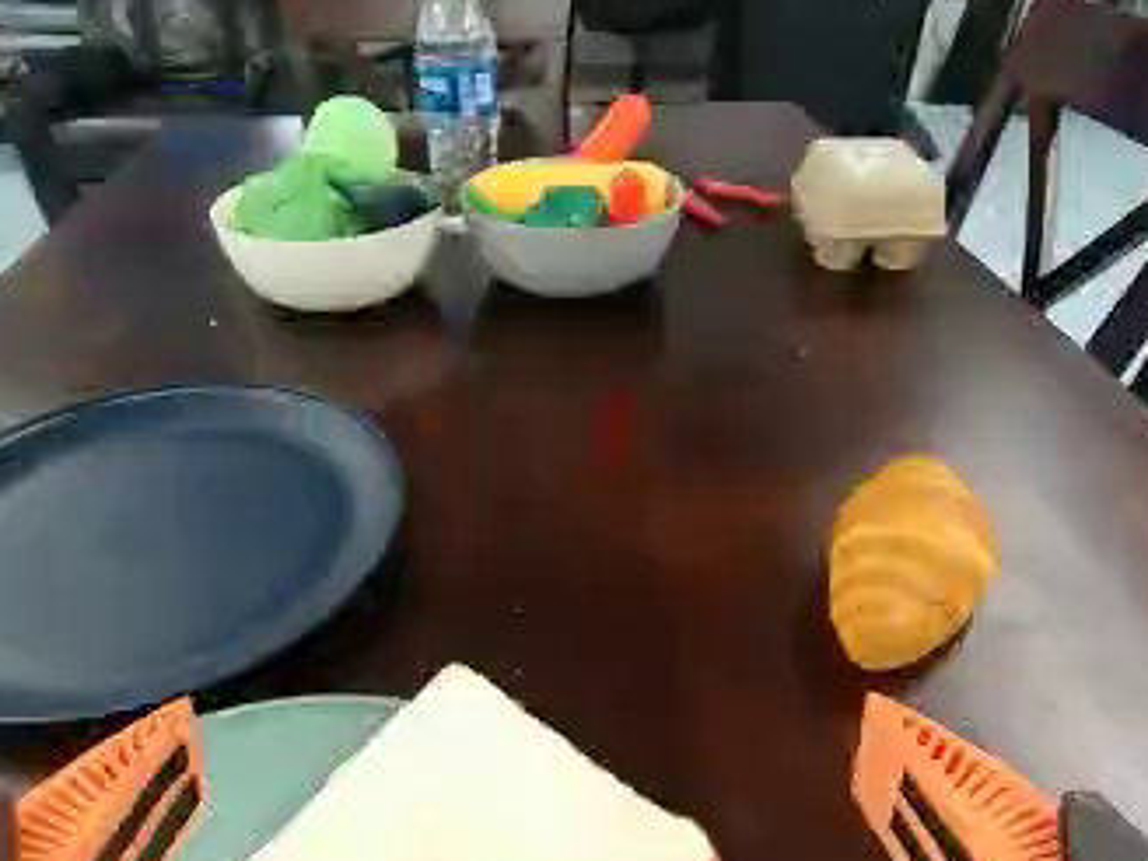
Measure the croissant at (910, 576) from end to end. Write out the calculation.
True size ≈ 7.6 cm
Edges: (850, 491), (954, 637)
Size in pixels = √((954 − 850)² + (637 − 491)²) = 179 px
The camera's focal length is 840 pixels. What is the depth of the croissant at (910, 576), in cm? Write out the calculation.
Distance from the camera = focal length × true size / size in pixels = 840 × 7.6 / 179 = 35.7 cm
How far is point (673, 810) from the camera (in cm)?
29.8
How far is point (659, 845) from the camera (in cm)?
24.6
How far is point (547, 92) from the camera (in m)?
1.08
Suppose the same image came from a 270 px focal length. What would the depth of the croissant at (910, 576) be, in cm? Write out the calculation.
Distance from the camera = focal length × true size / size in pixels = 270 × 7.6 / 179 = 11.5 cm
